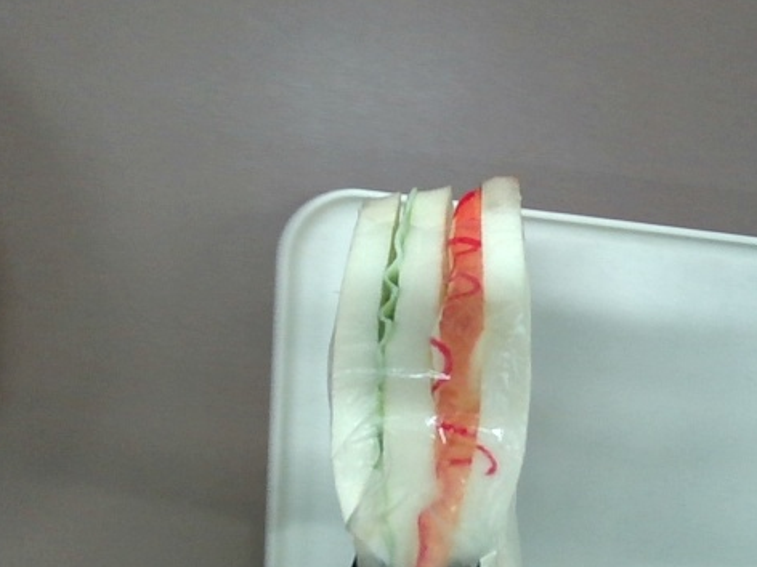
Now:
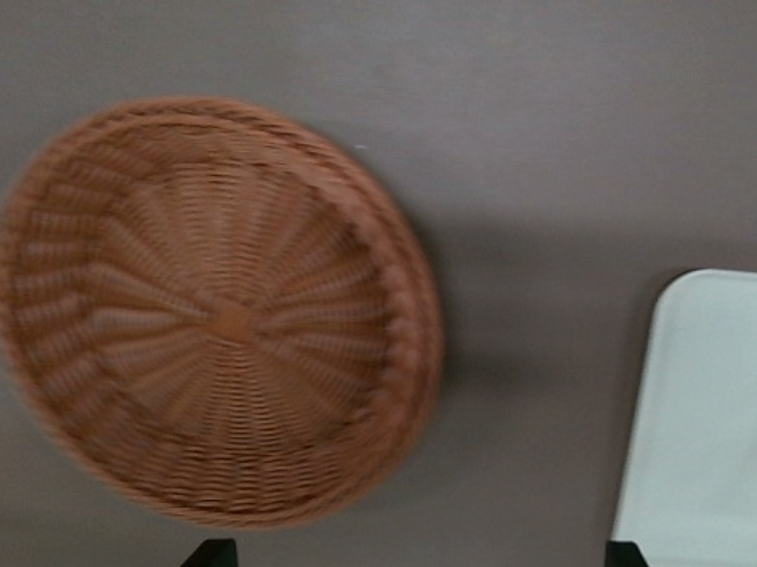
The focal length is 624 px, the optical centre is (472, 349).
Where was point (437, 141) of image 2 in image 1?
out of view
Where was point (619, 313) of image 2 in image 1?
[237, 266]
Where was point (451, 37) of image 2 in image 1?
out of view
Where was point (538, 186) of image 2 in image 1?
[86, 58]
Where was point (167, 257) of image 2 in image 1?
out of view
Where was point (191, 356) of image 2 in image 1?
out of view
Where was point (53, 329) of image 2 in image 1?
out of view
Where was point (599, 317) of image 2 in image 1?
[206, 273]
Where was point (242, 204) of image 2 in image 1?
out of view
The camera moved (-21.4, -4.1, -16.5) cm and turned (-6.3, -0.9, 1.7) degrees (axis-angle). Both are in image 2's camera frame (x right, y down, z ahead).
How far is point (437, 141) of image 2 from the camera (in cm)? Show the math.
In image 1: out of view, so can't triangulate
Estimated depth ≈ 41.3 cm
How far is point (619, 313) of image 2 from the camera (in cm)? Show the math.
In image 1: (237, 266)
Lens distortion: small
With the camera's turn undone = (237, 266) rotated by (6.3, 0.9, -1.7) degrees = (240, 203)
Parallax in x = 240 − 619 = -379 px
Pixels from centre = 240 − 472 = -232 px
Depth = (focal length × move right − pixels from centre × move ahead) ÷ parallax = (624 × (-21.4) − (-232) × (-16.5)) ÷ (-379) = (-13353.6 − 3828) ÷ (-379) = -17181.6 ÷ (-379) = 45.3 cm
